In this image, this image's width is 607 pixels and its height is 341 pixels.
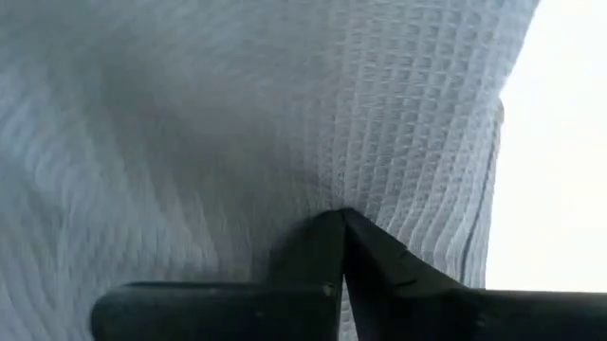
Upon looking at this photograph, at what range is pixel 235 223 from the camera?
99 mm

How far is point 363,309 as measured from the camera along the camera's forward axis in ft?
0.252

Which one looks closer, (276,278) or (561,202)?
(276,278)

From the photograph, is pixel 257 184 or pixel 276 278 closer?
pixel 276 278

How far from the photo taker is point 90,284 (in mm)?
96

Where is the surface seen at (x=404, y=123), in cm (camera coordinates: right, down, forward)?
(3.0, -1.5, 9.4)

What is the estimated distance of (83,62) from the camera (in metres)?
0.079

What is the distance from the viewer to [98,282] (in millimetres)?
97

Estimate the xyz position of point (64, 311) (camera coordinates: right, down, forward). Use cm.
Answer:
(-7.7, 4.4, 9.7)

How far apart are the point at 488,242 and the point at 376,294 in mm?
74

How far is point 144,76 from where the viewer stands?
0.082 m

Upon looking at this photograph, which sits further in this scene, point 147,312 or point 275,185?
point 275,185

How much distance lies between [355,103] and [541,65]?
0.059 m

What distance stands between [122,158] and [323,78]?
0.063 metres

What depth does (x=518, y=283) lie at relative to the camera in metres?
0.128

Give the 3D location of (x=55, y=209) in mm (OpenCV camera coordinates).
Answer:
(-73, 11, 88)

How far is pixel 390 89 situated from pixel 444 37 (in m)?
0.021

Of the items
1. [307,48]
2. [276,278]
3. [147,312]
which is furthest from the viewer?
[307,48]

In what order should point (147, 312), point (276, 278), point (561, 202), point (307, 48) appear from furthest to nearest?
point (561, 202)
point (307, 48)
point (276, 278)
point (147, 312)

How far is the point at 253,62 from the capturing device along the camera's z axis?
0.276 ft

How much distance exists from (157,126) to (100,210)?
0.031 metres

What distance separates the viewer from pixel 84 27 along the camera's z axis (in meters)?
0.076
